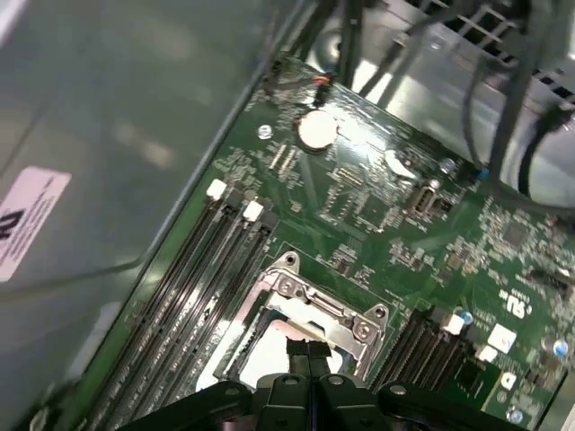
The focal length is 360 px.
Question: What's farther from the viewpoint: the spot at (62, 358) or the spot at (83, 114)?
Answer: The spot at (62, 358) is more distant.

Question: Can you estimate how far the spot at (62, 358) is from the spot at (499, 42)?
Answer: Just about 27.3 centimetres.

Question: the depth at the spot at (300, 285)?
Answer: Maybe 18.6 centimetres.

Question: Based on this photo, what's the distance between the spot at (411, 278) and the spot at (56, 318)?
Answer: 16.5 centimetres

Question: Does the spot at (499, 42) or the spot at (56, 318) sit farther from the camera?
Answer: The spot at (499, 42) is farther.

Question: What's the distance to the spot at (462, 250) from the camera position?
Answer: 19.5 centimetres or so.

